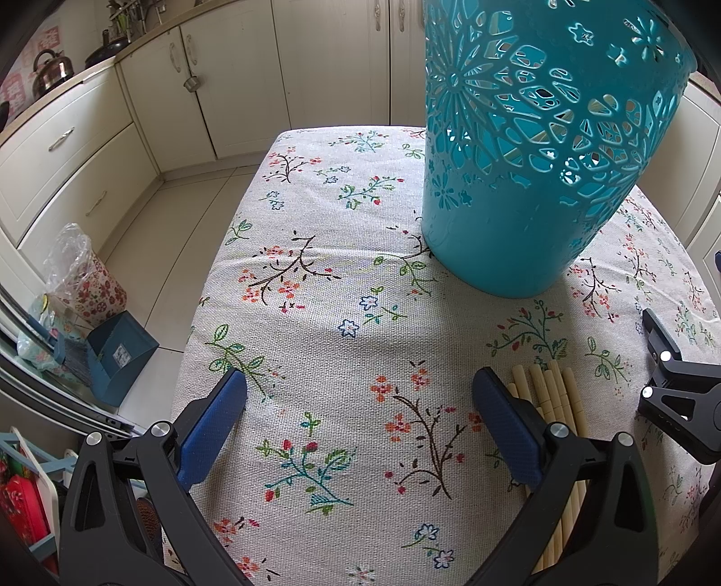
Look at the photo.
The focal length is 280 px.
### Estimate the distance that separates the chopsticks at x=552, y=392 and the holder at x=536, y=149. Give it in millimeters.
102

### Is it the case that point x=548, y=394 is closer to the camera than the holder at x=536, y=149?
No

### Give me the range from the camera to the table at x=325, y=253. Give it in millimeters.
156

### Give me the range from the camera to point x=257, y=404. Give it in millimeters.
110

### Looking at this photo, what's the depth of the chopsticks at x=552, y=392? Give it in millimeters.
100

